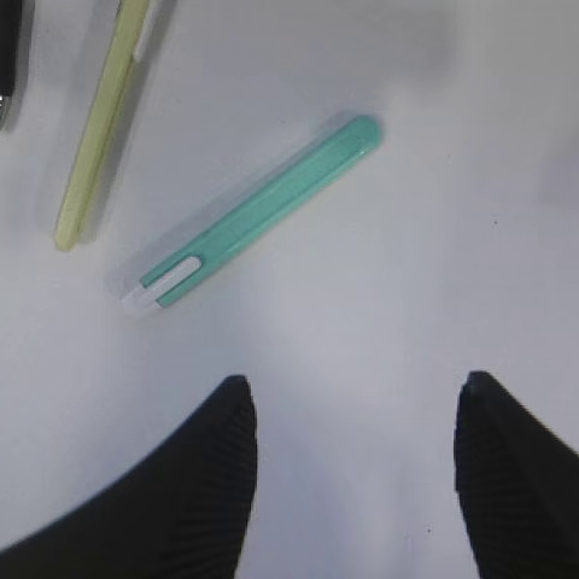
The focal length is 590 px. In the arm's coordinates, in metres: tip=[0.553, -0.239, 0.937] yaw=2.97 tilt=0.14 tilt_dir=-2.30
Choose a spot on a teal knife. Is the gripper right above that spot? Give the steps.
Teal knife: at (253, 217)
Spot straight below the gripper: (321, 224)
Gap right in the image ≈ -0.028 m
Gap up in the image ≈ 0.004 m
Image right, in the arm's axes = (cos(yaw), sin(yaw)) = (cos(2.97), sin(2.97)) = (-0.985, 0.171)
Image up, in the arm's axes = (-sin(yaw), cos(yaw)) = (-0.171, -0.985)
Move = gap right × image right + gap up × image up = -0.028 × (-0.985, 0.171) + 0.004 × (-0.171, -0.985) = (0.027, -0.009) m
Target = tip + move = (0.553, -0.239) + (0.027, -0.009) = (0.580, -0.248) m
Distance to move = √(0.027² + (-0.009)²) = 0.028 m
Lined up (within 0.02 m)? 0.028 ≥ 0.02, so no
